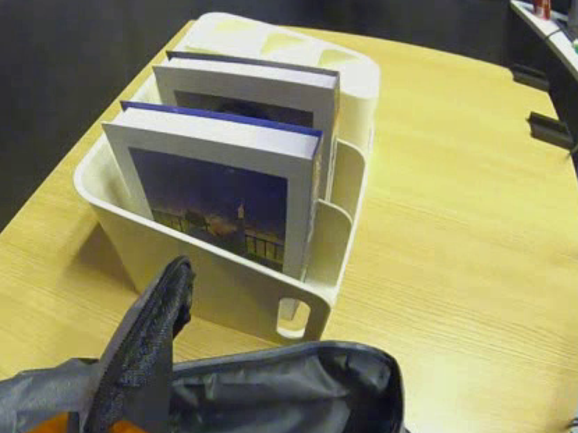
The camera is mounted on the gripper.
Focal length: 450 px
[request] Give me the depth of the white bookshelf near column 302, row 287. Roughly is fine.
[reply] 0.35 m
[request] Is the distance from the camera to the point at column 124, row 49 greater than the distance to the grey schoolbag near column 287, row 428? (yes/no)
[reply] Yes
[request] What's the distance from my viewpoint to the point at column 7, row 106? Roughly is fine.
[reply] 0.44 m
